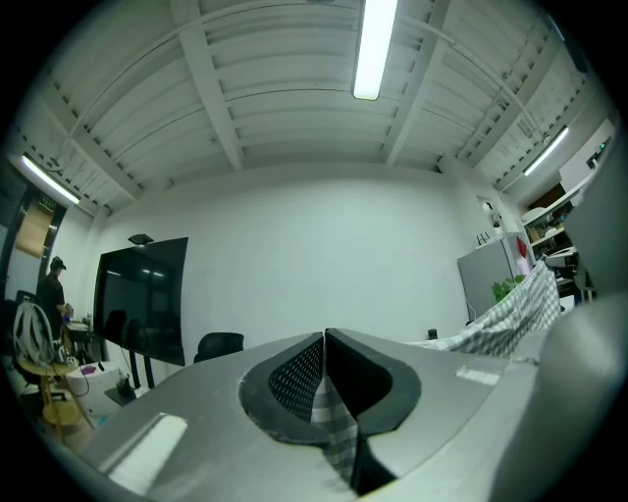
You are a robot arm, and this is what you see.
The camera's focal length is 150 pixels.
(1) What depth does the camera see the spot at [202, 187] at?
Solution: 1308 millimetres.
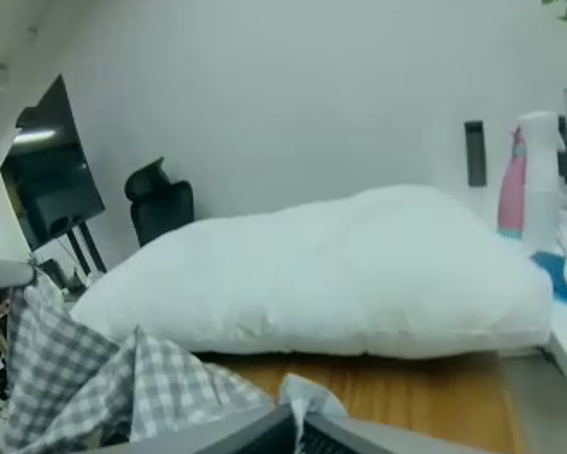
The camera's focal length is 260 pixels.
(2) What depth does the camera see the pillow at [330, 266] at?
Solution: 209 millimetres.
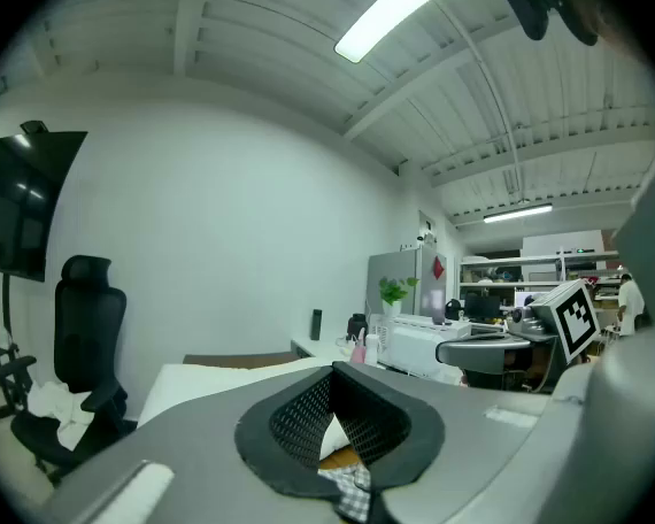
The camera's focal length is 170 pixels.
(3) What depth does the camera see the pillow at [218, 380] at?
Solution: 354 millimetres.
